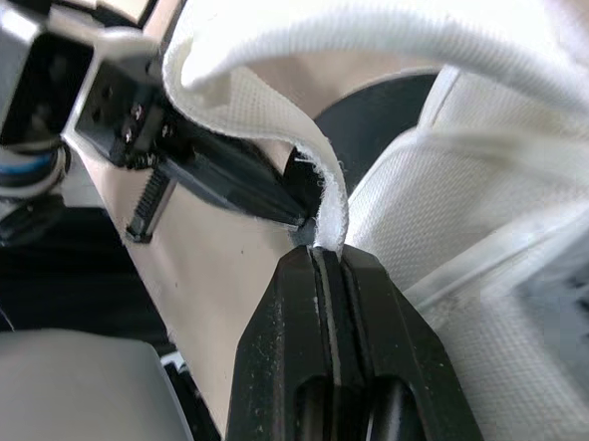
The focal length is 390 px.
distance from the white strap located at (x=268, y=126) to the surface at (x=450, y=97) is roughly 0.056 meters
distance from the surface at (x=562, y=149) to the surface at (x=464, y=111) is roughly 0.027 meters
distance from the surface at (x=315, y=277) to the surface at (x=419, y=195) is roughly 0.047 meters
distance from the surface at (x=73, y=76) to the surface at (x=555, y=285) is roughly 0.158 meters
The white strap located at (x=268, y=126) appears at a camera distance of 0.075 meters.
Measured from the camera, the surface at (x=562, y=149) is 0.079 meters away.
